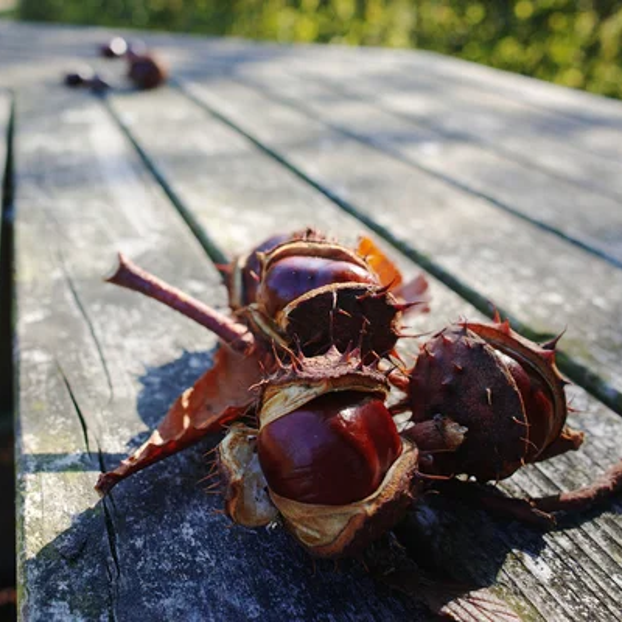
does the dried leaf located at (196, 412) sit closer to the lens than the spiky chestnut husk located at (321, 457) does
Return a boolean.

False

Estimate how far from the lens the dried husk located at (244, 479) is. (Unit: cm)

25.1 cm

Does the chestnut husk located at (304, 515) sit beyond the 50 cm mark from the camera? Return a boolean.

False

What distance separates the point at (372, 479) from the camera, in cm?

24.1 cm

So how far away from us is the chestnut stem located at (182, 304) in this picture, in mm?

313 mm

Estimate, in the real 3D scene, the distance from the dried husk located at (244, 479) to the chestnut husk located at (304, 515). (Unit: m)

0.017 m

